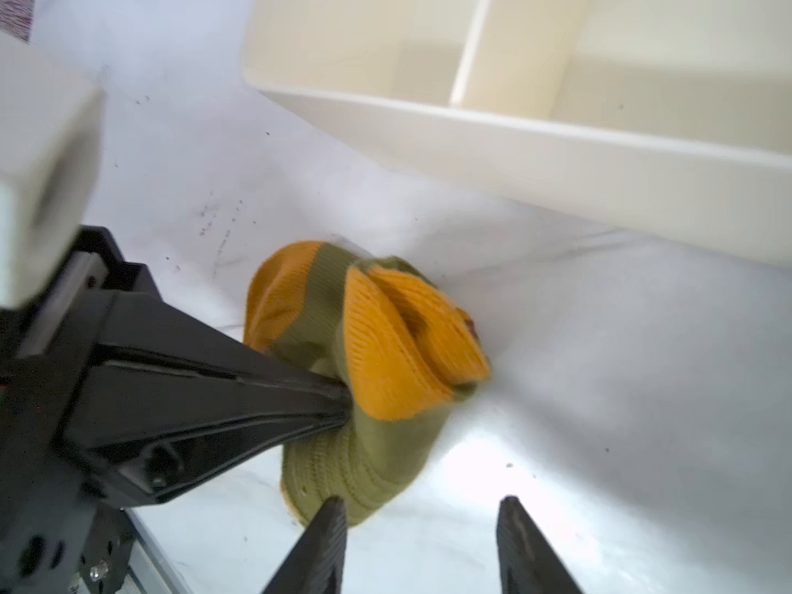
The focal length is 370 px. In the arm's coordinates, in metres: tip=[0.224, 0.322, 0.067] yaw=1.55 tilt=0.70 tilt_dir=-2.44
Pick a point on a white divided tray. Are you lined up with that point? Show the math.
White divided tray: at (769, 176)
Where the gripper would land if it went straight down: (483, 451)
Offset right in the picture ≈ 0.068 m
Offset up in the picture ≈ 0.067 m
Picture right, in the arm's axes = (cos(yaw), sin(yaw)) = (cos(1.55), sin(1.55)) = (0.021, 1.000)
Picture up, in the arm's axes = (-sin(yaw), cos(yaw)) = (-1.000, 0.021)
Move = offset right × picture right + offset up × picture up = 0.068 × (0.021, 1.000) + 0.067 × (-1.000, 0.021) = (-0.066, 0.069) m
Target = tip + move = (0.224, 0.322) + (-0.066, 0.069) = (0.158, 0.391) m
Length of the move = √((-0.066)² + 0.069²) = 0.095 m
Lined up (within 0.02 m)? 0.095 ≥ 0.02, so no
